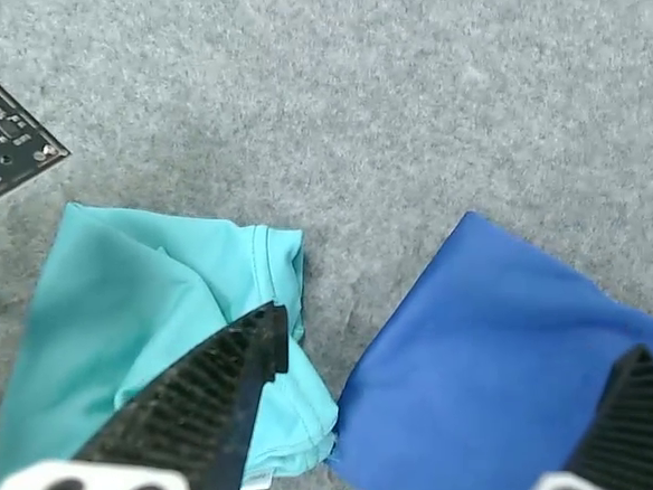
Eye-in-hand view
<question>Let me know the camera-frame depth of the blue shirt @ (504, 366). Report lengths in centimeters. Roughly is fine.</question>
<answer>26 centimeters</answer>
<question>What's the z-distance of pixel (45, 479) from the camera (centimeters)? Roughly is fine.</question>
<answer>7 centimeters</answer>
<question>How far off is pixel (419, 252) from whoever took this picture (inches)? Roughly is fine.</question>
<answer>12 inches</answer>
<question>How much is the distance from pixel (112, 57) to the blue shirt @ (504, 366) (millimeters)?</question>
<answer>266 millimeters</answer>
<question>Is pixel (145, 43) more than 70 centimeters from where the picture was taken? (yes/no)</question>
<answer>no</answer>
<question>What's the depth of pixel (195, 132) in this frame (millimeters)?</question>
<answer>284 millimeters</answer>
